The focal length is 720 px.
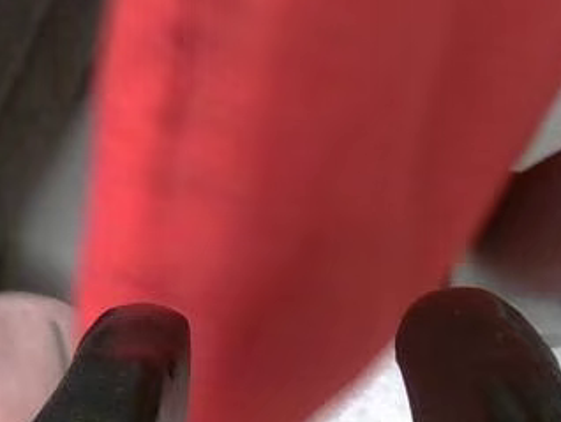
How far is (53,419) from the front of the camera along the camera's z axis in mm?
66

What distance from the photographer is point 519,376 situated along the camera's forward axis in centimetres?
7.3

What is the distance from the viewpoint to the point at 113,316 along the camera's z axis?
8.9 cm

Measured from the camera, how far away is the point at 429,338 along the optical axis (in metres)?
0.090

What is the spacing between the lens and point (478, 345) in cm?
8.1

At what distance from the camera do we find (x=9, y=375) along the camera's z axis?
1.861ft

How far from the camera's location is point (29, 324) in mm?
611
